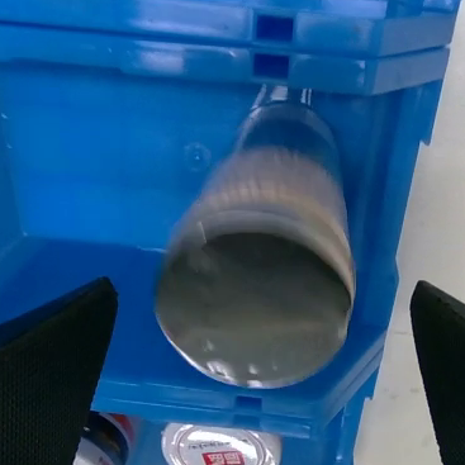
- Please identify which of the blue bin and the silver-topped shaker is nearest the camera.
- the silver-topped shaker
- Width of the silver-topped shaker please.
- around 5.3 centimeters
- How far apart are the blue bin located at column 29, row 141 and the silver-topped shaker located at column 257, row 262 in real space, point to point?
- around 21.2 centimeters
